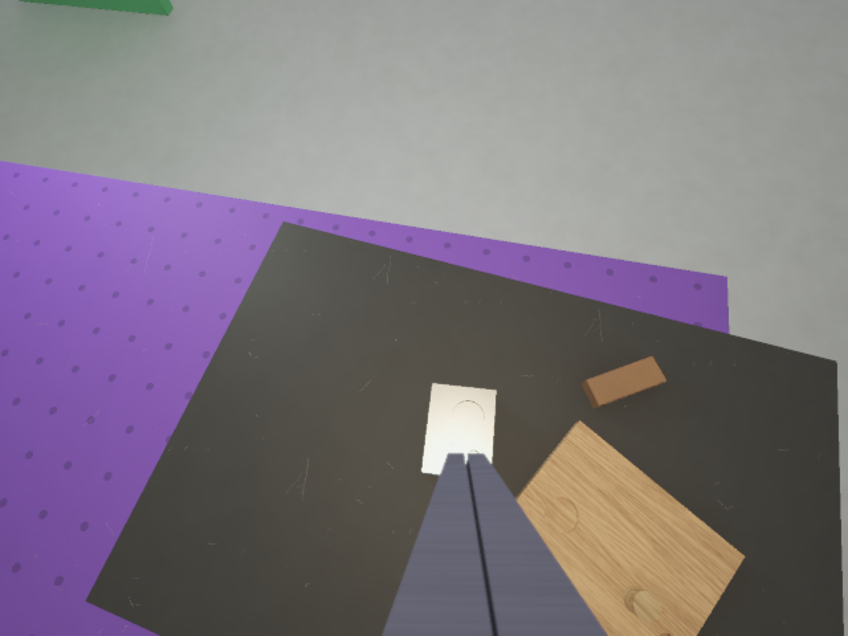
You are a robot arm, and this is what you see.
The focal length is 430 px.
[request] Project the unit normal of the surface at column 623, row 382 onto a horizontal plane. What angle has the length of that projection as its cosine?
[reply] approx. 90°
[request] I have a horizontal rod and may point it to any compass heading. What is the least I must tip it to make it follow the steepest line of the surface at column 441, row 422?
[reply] approx. 0°
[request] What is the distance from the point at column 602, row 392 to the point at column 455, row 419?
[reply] approx. 152 mm
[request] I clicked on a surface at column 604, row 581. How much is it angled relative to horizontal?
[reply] approx. 0°
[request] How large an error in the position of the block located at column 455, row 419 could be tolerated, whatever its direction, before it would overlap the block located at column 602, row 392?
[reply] approx. 94 mm
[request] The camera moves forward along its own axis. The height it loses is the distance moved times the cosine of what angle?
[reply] approx. 23°
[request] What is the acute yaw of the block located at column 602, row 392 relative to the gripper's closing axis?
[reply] approx. 20°
